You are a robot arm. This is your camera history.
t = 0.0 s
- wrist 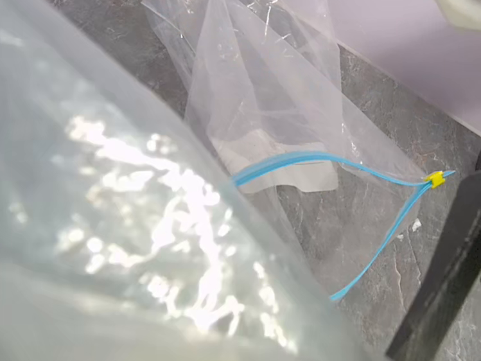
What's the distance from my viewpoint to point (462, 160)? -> approx. 471 mm
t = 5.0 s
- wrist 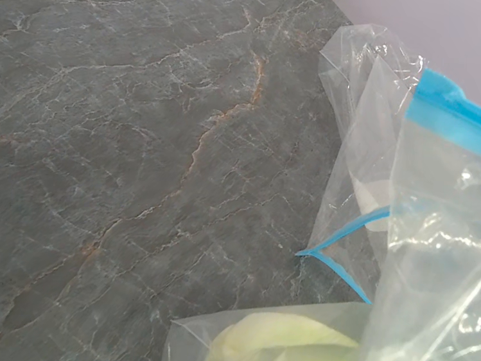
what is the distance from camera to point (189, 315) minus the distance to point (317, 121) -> approx. -162 mm
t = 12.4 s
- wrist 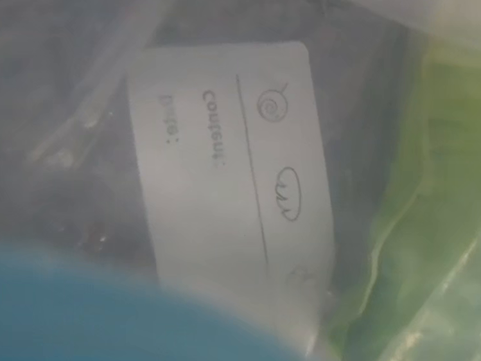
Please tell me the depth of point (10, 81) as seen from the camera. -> approx. 112 mm
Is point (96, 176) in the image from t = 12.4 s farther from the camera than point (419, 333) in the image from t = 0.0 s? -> yes
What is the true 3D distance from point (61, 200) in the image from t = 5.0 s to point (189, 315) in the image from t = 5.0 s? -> approx. 109 mm
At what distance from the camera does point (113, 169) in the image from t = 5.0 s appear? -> approx. 345 mm
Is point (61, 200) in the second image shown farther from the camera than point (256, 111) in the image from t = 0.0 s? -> no
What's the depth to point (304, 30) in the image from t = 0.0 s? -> approx. 537 mm
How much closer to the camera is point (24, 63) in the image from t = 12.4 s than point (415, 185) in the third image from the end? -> 319 mm
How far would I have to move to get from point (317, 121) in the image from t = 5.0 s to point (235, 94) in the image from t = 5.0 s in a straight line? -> approx. 93 mm
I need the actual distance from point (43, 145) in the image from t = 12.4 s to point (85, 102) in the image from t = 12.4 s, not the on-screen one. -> approx. 13 mm
